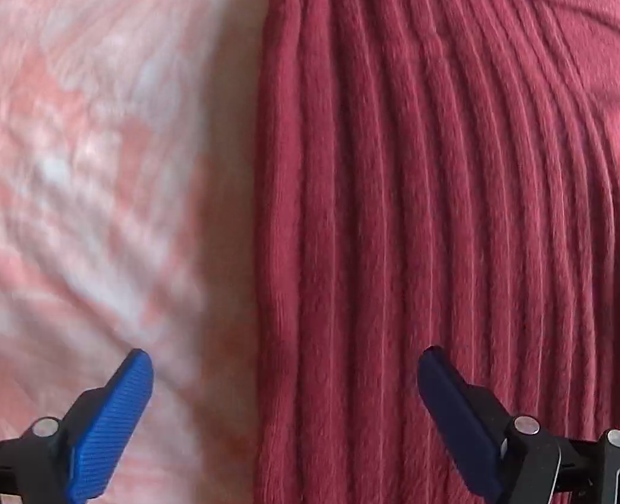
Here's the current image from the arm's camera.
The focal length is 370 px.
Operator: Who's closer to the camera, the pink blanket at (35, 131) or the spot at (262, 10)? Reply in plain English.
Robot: That's the pink blanket at (35, 131).
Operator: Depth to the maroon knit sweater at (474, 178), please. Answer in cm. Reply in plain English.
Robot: About 15.9 cm from the camera.
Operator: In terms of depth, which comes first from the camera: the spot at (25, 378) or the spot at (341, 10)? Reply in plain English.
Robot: That would be the spot at (25, 378).
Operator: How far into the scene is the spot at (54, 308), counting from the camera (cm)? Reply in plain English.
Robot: About 13.7 cm from the camera.
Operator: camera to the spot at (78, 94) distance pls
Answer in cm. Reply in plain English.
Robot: Roughly 15.2 cm from the viewpoint.
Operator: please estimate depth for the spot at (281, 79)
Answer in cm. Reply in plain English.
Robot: I'd estimate 14.1 cm.
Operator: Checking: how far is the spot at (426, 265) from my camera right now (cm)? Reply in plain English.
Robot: 15.1 cm from the camera.
